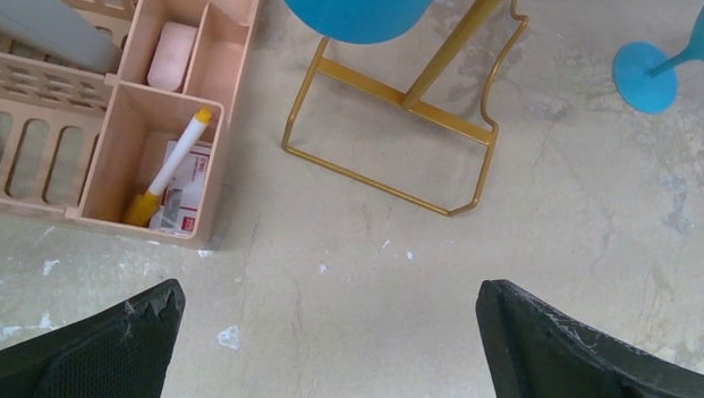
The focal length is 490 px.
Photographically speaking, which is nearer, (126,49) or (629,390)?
(629,390)

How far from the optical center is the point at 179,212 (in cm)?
34.6

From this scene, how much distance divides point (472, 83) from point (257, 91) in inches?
7.36

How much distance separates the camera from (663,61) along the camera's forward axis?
1.483ft

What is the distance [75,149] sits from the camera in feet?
1.163

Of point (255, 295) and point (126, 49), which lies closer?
point (126, 49)

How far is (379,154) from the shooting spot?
0.403 meters

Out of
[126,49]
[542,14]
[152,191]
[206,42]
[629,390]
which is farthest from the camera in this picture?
[542,14]

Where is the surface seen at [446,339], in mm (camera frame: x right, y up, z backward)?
(76, -113, -387)

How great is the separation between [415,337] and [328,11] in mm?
267

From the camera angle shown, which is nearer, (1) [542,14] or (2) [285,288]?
(2) [285,288]

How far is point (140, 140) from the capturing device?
0.348 metres

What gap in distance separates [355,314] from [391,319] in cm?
2.9

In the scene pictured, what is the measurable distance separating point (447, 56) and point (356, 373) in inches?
9.37

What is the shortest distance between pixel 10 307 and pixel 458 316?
32.4 cm

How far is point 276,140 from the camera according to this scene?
1.272 ft

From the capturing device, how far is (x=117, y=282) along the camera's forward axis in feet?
1.137

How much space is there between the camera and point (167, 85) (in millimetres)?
323

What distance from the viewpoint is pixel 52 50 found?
25.8 cm

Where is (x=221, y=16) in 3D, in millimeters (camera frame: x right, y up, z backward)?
(-91, 127, -344)

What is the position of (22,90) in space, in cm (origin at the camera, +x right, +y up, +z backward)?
(-21.7, 7.2, -32.5)

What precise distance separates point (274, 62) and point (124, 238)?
0.583ft

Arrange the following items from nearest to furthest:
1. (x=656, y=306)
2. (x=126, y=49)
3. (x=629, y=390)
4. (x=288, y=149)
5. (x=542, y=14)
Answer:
(x=629, y=390), (x=126, y=49), (x=288, y=149), (x=656, y=306), (x=542, y=14)
